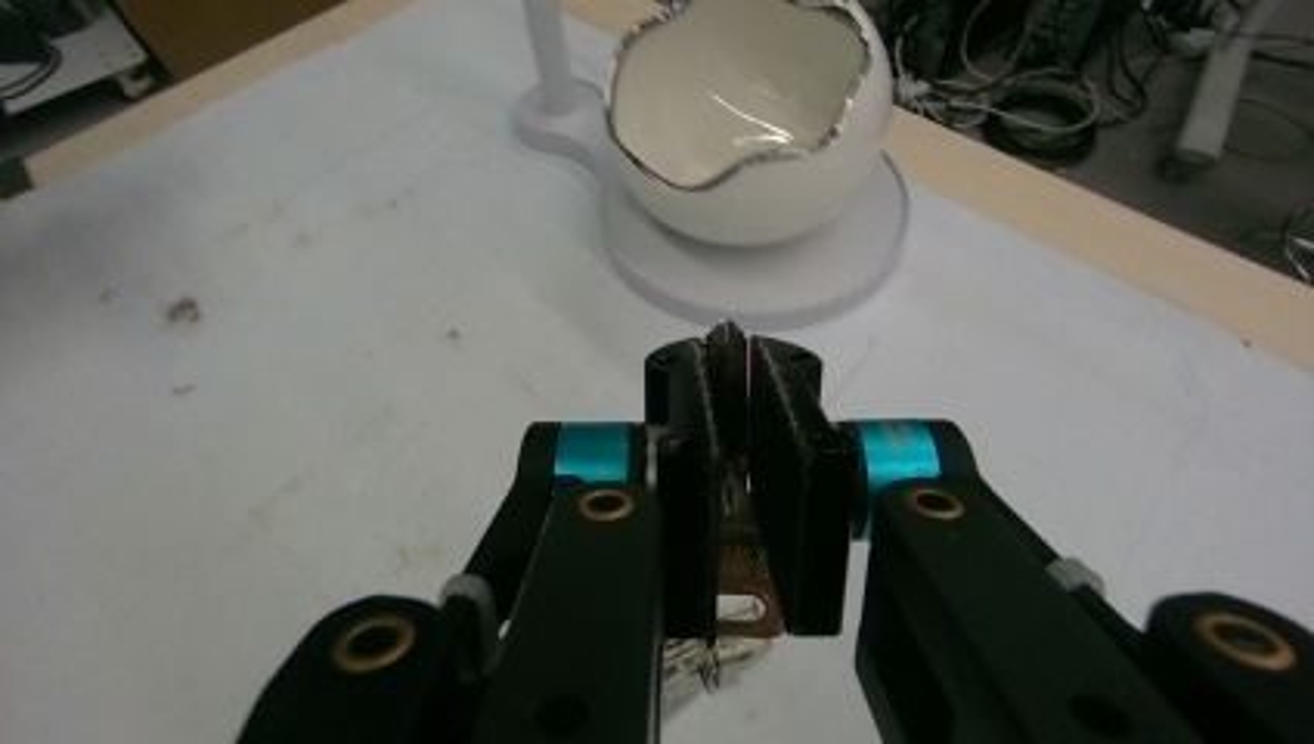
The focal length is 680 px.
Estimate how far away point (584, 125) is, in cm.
41.5
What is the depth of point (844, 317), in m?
0.335
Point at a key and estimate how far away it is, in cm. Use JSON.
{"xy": [742, 596], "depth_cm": 9.7}
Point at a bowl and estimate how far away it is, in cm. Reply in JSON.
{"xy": [745, 125], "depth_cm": 37.2}
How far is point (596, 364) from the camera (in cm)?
32.9
